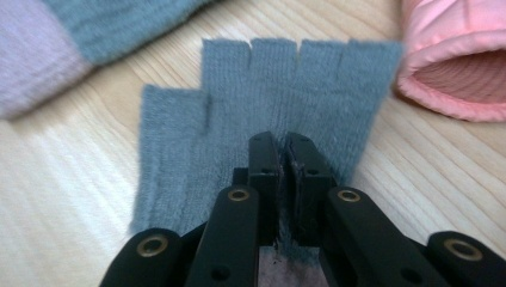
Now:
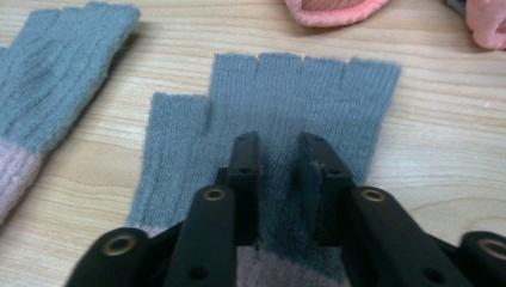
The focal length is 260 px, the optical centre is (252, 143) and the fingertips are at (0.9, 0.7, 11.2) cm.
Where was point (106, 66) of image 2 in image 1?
[189, 12]
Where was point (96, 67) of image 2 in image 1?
[179, 8]
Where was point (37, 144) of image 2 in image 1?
[91, 54]
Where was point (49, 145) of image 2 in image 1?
[101, 61]
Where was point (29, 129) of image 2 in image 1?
[92, 37]
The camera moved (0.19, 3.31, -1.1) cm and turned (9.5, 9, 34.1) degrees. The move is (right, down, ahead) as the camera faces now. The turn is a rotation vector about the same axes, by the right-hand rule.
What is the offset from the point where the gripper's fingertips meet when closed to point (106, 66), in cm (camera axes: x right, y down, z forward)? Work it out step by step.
In image 1: (189, 12)
Lens distortion: small
Without the rotation = (189, 12) rotated by (-9.5, -9, -34.1) degrees = (98, 122)
Disparity in y = 122 − 66 = 56 px
Pixels from centre = 122 − 143 = -21 px
Depth = (focal length × move down − pixels from centre × move ahead) / disparity = (260 × 3.31 − (-21) × (-1.1)) / 56 = (860.6 − 23.1) / 56 = 837.5 / 56 = 15.0 cm
Right of the camera = (x − centre x) × depth / focal length = (106 − 252) × 15.0 / 260 = -8.4 cm
Down from the camera = (y − centre y) × depth / focal length = (66 − 143) × 15.0 / 260 = -4.4 cm
From the fingertips = (right, down, depth) − fingertips = (-8.4, -4.4, 15.0) − (0.9, 0.7, 11.2) = (-9.3, -5.1, 3.8) cm
Is that point where the fingertips would close? no
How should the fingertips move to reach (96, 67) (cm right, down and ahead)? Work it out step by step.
In image 1: (179, 8)
Lens distortion: small
Without the rotation = (179, 8) rotated by (-9.5, -9, -34.1) degrees = (86, 124)
Disparity in y = 124 − 67 = 57 px
Pixels from centre = 124 − 143 = -19 px
Depth = (focal length × move down − pixels from centre × move ahead) / disparity = (260 × 3.31 − (-19) × (-1.1)) / 57 = (860.6 − 20.9) / 57 = 839.7 / 57 = 14.7 cm
Right of the camera = (x − centre x) × depth / focal length = (96 − 252) × 14.7 / 260 = -8.8 cm
Down from the camera = (y − centre y) × depth / focal length = (67 − 143) × 14.7 / 260 = -4.3 cm
From the fingertips = (right, down, depth) − fingertips = (-8.8, -4.3, 14.7) − (0.9, 0.7, 11.2) = (-9.7, -5.0, 3.5) cm
Is that point where the fingertips would close? no
